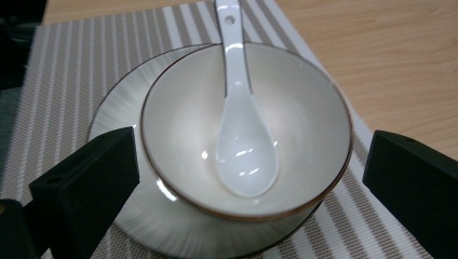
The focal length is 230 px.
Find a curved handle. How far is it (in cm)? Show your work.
Location: (232, 52)
Edge pixels: (223, 48), (244, 45)
Size in the image = √((244 − 223)² + (48 − 45)²) = 21 px
Real size ≈ 1.3 cm
Depth = focal length × real size ÷ size in the image = 230 × 1.3 ÷ 21 = 14.2 cm
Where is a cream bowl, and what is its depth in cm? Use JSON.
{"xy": [299, 98], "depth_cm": 15.7}
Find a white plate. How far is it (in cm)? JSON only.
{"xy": [182, 232], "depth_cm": 14.7}
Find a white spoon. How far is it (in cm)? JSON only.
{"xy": [246, 157], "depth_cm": 15.8}
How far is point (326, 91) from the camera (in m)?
0.141
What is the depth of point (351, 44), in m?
0.273
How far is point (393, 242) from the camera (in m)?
0.161
